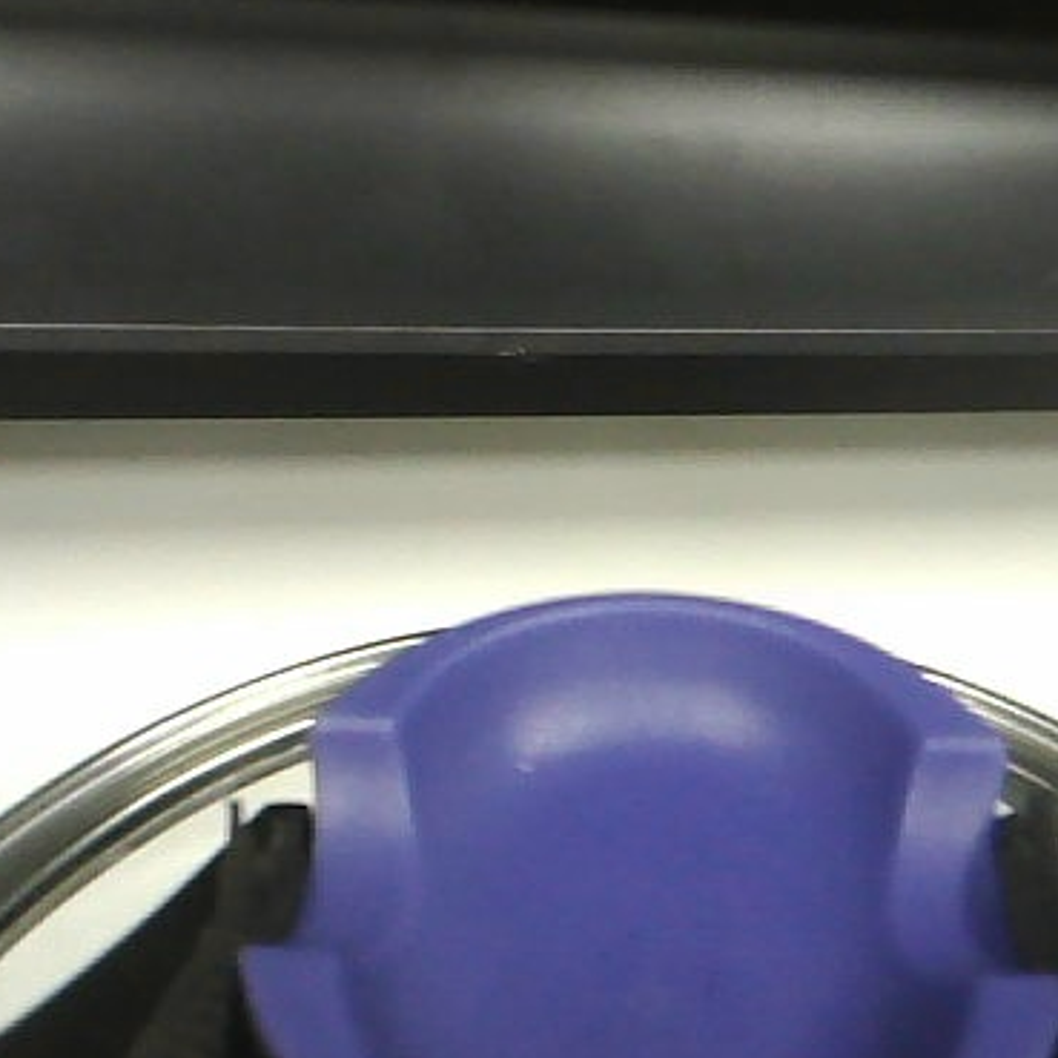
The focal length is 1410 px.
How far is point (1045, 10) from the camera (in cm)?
40.0
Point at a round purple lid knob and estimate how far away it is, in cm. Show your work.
Pixel: (640, 970)
Opposite edges: (299, 923), (1004, 923)
Size in pixels = 1004 - 299 = 705 px
Real size ≈ 5.4 cm
Depth = focal length · real size / size in pixels = 1410 · 5.4 / 705 = 10.8 cm
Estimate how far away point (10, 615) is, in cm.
39.1
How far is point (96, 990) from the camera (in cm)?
8.6
